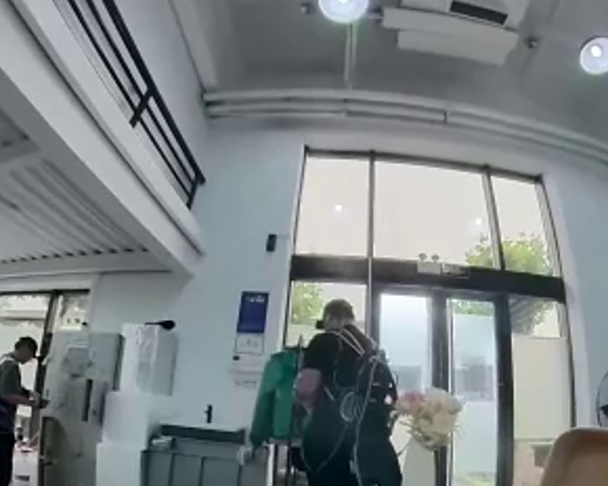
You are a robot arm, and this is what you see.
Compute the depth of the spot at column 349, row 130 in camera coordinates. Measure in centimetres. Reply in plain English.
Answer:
Relative to the camera, the spot at column 349, row 130 sits at a depth of 429.5 centimetres.
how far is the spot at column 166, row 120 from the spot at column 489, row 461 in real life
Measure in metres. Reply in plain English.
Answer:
The spot at column 489, row 461 and the spot at column 166, row 120 are 4.781 metres apart.
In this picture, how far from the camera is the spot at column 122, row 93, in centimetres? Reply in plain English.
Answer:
Seen from the camera, the spot at column 122, row 93 lies at a depth of 254.7 centimetres.
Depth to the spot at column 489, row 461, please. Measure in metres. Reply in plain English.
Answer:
The spot at column 489, row 461 has a depth from the camera of 2.335 metres.
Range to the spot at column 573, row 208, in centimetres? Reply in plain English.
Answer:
From where the picture was taken, the spot at column 573, row 208 is about 355.3 centimetres away.
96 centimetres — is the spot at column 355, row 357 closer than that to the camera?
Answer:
no
